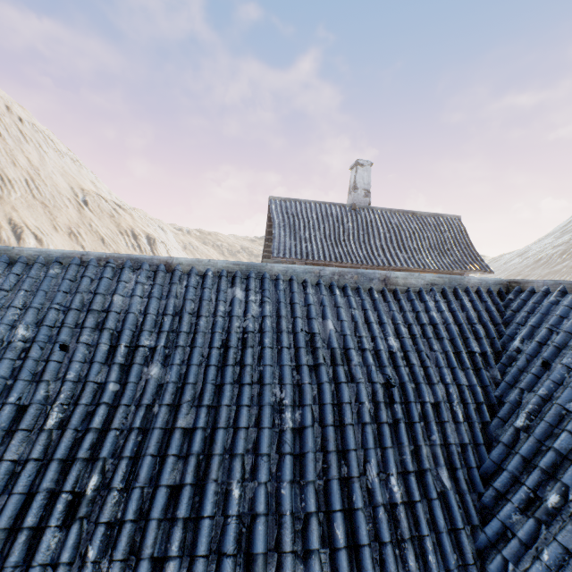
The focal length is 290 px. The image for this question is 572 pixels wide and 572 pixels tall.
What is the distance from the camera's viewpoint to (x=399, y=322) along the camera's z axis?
12.0ft

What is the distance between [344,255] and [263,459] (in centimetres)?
1029

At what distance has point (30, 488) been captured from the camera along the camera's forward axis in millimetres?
2229

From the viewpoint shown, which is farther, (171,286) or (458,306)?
(458,306)

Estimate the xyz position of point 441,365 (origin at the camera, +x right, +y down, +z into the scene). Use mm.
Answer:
(1830, 944, 3375)

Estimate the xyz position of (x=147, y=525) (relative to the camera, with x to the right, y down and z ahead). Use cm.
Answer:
(-106, 183, 219)

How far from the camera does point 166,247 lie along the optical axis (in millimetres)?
68688

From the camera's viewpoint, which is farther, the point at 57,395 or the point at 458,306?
the point at 458,306

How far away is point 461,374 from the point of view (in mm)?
3400

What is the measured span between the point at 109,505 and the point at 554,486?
3.62 meters

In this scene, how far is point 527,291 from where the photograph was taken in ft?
13.0

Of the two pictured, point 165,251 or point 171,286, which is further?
point 165,251

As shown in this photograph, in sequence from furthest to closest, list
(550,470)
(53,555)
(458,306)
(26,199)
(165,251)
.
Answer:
(165,251) > (26,199) > (458,306) > (550,470) > (53,555)

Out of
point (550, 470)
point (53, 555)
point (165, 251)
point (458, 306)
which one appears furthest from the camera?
point (165, 251)

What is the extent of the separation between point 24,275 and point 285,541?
3755 mm

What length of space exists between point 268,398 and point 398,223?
13317 mm

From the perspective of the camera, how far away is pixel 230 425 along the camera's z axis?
2.73 meters

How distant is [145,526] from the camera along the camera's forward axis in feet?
7.18

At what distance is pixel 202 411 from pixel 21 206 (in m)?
65.5

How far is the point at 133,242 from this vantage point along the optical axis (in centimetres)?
6162

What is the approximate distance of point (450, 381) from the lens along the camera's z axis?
10.8 feet

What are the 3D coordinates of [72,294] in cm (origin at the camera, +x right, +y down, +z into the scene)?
(-237, 9, 318)

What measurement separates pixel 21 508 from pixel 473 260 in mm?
15785
